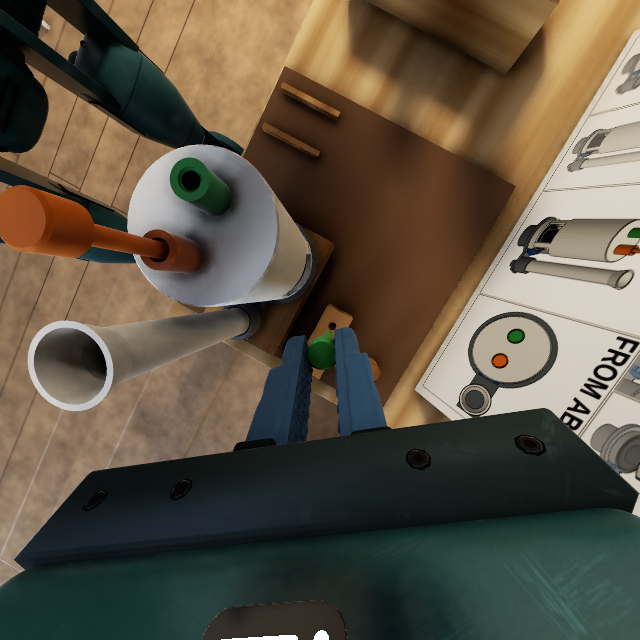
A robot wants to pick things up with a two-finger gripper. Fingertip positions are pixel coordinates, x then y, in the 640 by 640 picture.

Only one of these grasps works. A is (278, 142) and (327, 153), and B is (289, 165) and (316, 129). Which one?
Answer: B

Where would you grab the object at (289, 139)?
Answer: [[277, 160], [308, 125]]

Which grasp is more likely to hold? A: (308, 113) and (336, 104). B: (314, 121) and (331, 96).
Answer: B

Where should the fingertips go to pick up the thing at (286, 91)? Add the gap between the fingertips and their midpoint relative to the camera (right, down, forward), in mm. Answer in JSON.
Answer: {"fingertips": [[301, 117], [320, 88]], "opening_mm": 35, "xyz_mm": [-10, -233, 294]}

